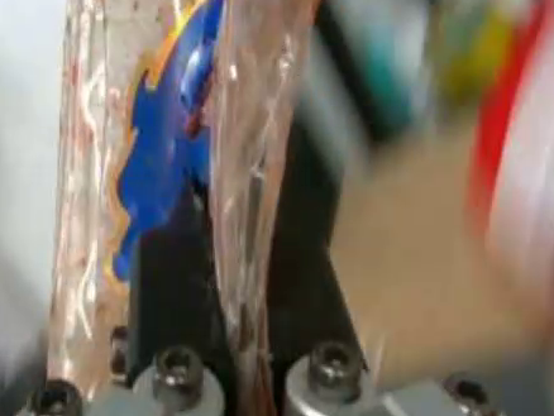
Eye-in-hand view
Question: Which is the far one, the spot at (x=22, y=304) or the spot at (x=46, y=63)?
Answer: the spot at (x=22, y=304)

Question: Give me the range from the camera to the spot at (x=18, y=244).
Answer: 97 centimeters

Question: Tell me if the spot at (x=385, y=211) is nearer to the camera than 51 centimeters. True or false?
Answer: false

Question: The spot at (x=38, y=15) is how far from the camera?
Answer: 75 centimeters

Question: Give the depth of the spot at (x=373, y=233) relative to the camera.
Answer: 70 centimeters

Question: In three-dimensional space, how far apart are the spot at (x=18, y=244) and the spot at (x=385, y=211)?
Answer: 61 centimeters

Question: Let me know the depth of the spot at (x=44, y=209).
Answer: 92 centimeters

